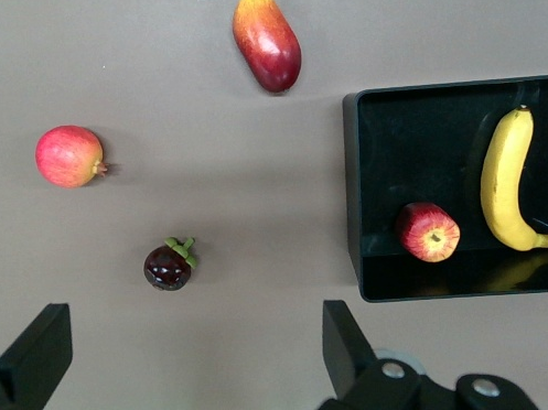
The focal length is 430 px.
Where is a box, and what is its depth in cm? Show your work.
Pixel: (417, 140)
Opposite edges: (457, 83), (469, 296)
Size in pixels = √((469 - 457)² + (296 - 83)²) = 213 px
Real size ≈ 25.4 cm
Distance = focal length · real size / size in pixels = 430 · 25.4 / 213 = 51.3 cm
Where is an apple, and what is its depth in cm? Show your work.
Pixel: (429, 234)
Opposite edges: (410, 251), (444, 210)
Size in pixels = √((444 - 410)² + (251 - 210)²) = 53 px
Real size ≈ 6.4 cm
Distance = focal length · real size / size in pixels = 430 · 6.4 / 53 = 51.9 cm
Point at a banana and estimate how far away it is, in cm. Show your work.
Pixel: (511, 142)
Opposite edges: (499, 121), (523, 250)
Size in pixels = √((523 - 499)² + (250 - 121)²) = 131 px
Real size ≈ 16.8 cm
Distance = focal length · real size / size in pixels = 430 · 16.8 / 131 = 55.1 cm
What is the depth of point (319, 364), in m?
0.608
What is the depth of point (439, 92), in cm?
53.3
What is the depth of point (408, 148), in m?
0.548
